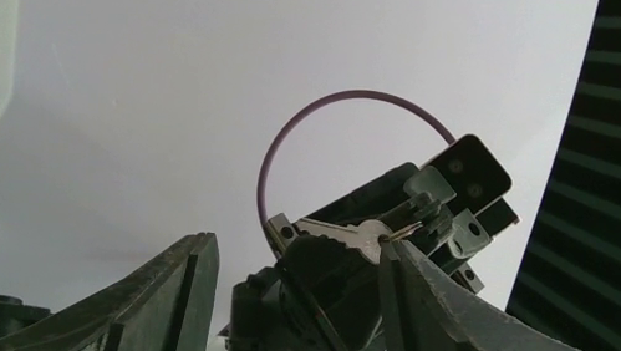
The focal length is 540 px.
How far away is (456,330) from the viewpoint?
0.267ft

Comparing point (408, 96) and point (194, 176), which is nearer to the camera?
point (194, 176)

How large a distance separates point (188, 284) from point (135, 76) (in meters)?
0.684

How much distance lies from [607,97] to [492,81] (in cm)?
187.6

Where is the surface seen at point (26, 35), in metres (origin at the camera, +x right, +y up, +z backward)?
(-0.369, 0.182, -0.695)

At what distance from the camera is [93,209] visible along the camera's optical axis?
767 millimetres

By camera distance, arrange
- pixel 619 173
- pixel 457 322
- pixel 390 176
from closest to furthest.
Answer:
pixel 457 322
pixel 390 176
pixel 619 173

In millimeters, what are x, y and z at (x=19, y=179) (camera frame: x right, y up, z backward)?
(-394, -6, -732)

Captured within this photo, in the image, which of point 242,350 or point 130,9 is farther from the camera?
point 130,9

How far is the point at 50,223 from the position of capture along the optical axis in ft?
2.479

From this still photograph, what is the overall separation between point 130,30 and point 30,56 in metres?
0.131

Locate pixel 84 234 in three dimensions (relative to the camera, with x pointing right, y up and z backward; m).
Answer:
(-0.322, -0.084, -0.771)

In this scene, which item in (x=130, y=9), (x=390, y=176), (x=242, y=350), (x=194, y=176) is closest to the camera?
(x=390, y=176)

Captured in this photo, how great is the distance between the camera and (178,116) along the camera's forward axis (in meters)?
0.769

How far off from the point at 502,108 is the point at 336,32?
1.076ft

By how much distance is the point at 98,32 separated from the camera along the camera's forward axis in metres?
0.718

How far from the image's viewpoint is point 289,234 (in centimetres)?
25.2

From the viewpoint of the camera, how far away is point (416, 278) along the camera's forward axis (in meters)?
0.106

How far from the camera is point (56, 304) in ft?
2.565

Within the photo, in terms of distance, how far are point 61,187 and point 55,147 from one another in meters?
0.056

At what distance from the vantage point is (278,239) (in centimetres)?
24.8

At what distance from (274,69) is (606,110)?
7.126 ft

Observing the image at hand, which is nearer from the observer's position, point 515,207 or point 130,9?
point 130,9
